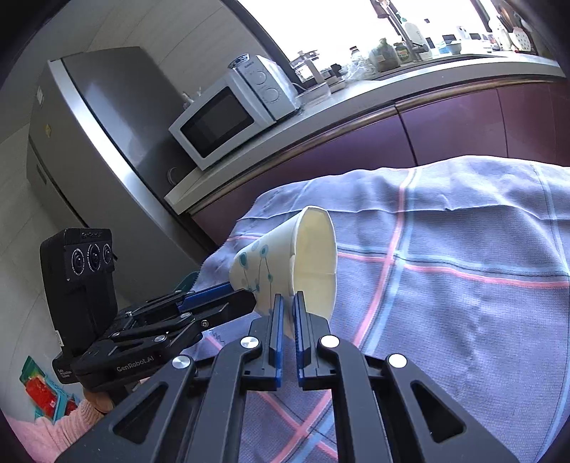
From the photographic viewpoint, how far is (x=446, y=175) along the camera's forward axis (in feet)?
0.591

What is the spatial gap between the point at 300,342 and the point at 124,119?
37.57 inches

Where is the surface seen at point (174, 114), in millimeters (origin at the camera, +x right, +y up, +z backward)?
(-542, 638, -814)

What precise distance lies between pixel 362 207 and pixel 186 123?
0.767m

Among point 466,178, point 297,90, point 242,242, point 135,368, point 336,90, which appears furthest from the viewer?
point 297,90

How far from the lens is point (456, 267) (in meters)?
0.128

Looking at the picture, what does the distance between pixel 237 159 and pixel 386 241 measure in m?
0.483

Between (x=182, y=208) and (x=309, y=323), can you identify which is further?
(x=182, y=208)

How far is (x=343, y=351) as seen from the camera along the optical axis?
0.072m

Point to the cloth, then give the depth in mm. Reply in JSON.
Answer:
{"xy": [463, 285], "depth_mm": 116}

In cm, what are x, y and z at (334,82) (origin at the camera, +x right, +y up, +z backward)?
(20.2, 69.8, -72.1)

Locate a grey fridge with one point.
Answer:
[107, 142]

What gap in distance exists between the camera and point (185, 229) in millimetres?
743

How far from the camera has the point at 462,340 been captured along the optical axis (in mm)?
95

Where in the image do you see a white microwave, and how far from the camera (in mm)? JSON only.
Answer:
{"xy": [228, 114], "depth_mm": 634}

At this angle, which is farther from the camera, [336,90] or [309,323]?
[336,90]

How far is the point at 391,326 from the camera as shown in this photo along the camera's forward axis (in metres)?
0.134

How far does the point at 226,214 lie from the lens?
2.248 feet

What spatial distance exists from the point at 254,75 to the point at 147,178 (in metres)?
0.508

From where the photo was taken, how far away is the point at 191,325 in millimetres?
117
